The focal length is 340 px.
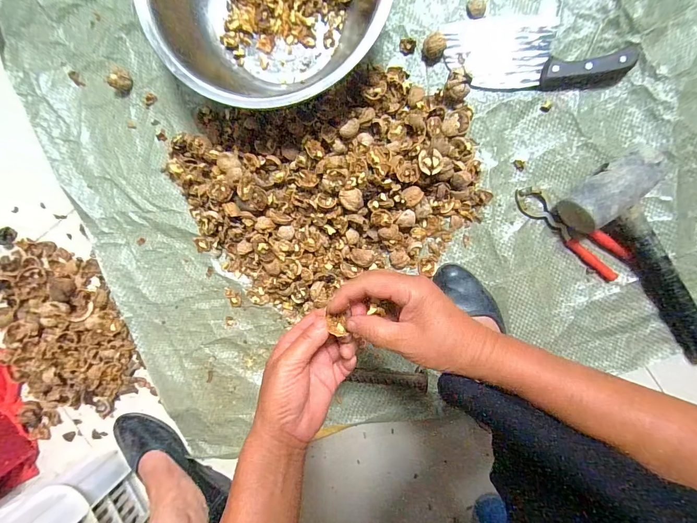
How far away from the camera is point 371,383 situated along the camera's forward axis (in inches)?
20.36

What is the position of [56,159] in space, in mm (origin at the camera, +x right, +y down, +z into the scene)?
(-447, -155, 519)

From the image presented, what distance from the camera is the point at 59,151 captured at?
0.522 metres

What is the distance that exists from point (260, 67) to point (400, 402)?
0.542m

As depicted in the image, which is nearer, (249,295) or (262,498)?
(262,498)

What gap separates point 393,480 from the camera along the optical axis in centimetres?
53.6

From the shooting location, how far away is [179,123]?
0.516m

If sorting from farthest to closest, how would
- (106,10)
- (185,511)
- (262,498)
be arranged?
(106,10), (185,511), (262,498)

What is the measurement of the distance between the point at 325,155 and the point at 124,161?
0.321m

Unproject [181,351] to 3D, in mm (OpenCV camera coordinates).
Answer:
(-266, 144, 541)

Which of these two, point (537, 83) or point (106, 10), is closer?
point (537, 83)

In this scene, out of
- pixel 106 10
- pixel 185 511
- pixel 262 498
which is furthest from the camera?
pixel 106 10

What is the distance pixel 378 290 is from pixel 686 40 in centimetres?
55.2

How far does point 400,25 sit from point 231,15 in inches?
9.70

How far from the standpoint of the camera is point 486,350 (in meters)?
0.254

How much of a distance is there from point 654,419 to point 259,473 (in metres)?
0.279

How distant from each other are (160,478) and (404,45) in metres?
0.705

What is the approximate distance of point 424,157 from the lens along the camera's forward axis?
17.49 inches

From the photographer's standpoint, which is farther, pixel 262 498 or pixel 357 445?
pixel 357 445

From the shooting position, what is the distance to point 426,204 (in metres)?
0.468

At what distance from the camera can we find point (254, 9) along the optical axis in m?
0.484

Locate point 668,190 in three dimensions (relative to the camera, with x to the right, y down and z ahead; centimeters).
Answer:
(43.2, -9.5, 45.8)

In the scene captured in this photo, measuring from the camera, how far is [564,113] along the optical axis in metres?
0.467
